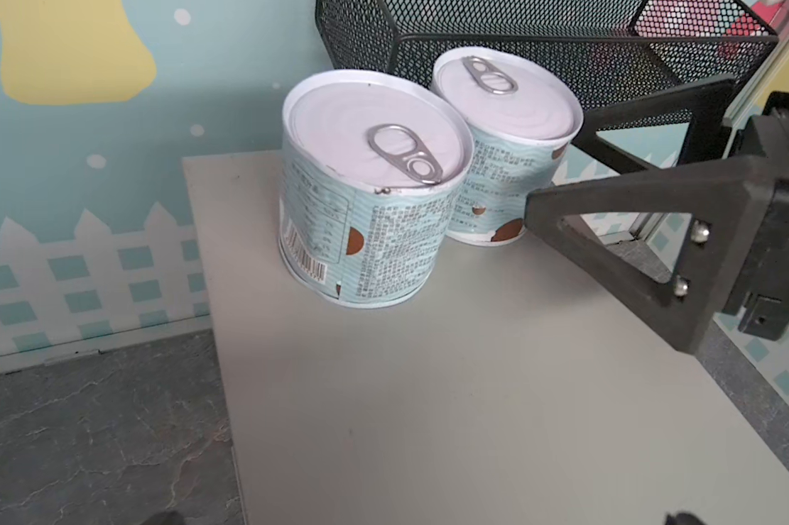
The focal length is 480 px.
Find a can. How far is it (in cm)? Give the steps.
Location: (376, 139)
Edge pixels: (371, 307), (379, 73)
Apparent size = √((379 - 371)² + (307 - 73)²) = 234 px
Actual size ≈ 9.4 cm
Distance = focal length × actual size / apparent size = 480 × 9.4 / 234 = 19.3 cm
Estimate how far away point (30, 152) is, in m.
0.400
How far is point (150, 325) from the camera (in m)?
0.586
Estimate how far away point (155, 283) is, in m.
0.546
